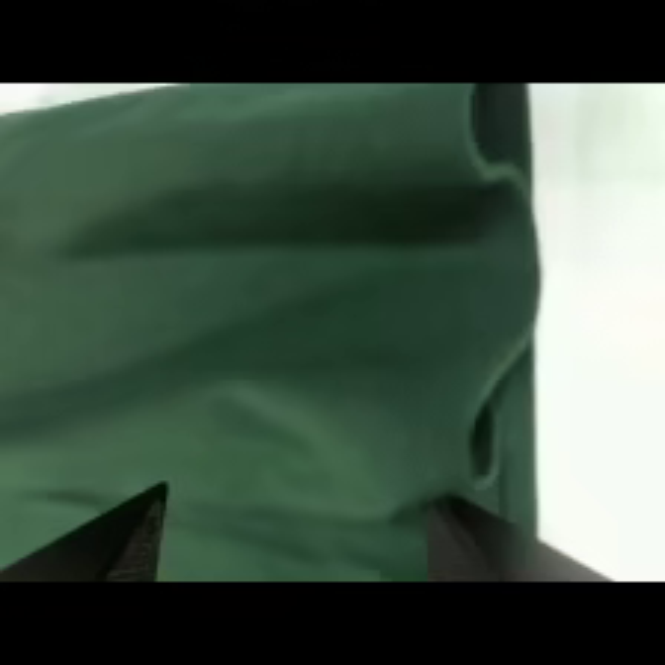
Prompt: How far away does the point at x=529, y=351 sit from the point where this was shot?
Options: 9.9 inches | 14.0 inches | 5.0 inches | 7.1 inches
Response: 7.1 inches

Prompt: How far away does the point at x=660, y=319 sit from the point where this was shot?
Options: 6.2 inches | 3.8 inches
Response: 6.2 inches

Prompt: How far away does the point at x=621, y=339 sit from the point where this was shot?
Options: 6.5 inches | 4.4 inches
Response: 6.5 inches

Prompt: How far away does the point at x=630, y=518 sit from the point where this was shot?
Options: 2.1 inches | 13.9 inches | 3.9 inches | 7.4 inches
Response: 7.4 inches

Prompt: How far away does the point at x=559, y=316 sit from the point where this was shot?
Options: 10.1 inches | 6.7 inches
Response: 6.7 inches

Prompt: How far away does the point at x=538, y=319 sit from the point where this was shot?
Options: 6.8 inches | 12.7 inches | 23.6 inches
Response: 6.8 inches

